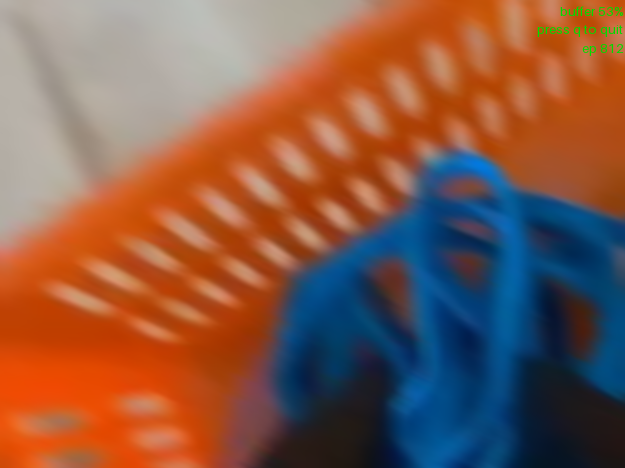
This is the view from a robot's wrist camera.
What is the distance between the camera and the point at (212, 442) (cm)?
15.9cm.
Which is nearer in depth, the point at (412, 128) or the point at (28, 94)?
Going with the point at (412, 128).
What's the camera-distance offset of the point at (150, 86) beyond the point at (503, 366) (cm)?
I'd say 6.5cm.
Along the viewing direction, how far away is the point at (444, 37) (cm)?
Maybe 11.8cm.
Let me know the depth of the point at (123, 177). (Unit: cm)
Depth: 11.6cm.
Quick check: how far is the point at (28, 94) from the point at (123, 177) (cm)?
~8.8cm
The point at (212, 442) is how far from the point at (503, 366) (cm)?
Around 6.7cm, point to point.
